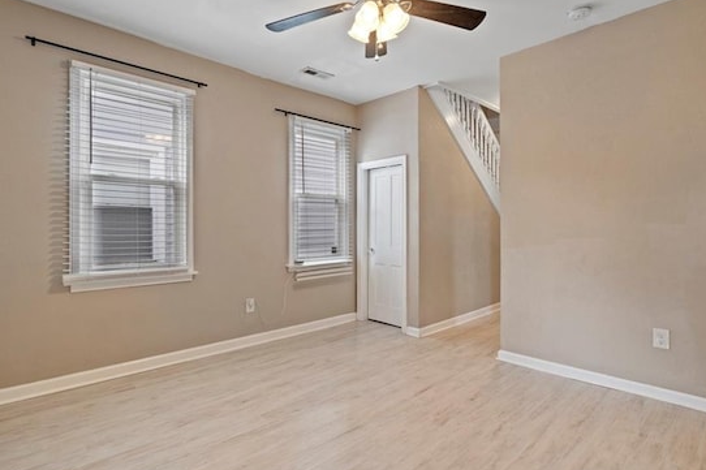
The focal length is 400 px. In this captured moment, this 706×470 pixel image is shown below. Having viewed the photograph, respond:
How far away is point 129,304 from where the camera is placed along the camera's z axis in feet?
10.7

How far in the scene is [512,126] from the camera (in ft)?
11.2

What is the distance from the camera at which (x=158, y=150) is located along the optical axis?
3.36 m

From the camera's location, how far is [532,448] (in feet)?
7.02

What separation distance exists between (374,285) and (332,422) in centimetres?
248

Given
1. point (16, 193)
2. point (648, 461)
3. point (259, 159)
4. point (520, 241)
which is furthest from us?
point (259, 159)

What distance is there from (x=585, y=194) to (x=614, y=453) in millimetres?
1760

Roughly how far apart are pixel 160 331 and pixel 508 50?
380cm

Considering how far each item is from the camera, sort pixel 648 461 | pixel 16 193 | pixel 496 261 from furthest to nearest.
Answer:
pixel 496 261, pixel 16 193, pixel 648 461

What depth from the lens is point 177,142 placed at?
347 cm

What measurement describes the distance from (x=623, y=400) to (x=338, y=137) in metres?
3.65

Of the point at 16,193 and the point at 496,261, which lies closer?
the point at 16,193

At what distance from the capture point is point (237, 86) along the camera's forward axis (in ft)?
12.6

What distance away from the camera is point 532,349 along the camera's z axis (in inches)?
131

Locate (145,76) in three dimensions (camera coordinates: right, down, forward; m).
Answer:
(-1.69, -1.30, 3.27)

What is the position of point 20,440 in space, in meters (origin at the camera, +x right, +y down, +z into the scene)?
(-1.83, 1.13, 2.30)

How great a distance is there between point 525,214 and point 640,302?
1.04m

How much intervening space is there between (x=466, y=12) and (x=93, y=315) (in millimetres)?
3286

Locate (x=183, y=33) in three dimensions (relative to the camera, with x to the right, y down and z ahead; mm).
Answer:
(-1337, -1596, 3129)

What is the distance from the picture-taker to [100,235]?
10.1 feet

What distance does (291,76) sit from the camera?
3.99 m

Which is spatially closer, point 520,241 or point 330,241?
point 520,241

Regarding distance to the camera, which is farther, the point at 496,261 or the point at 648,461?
the point at 496,261
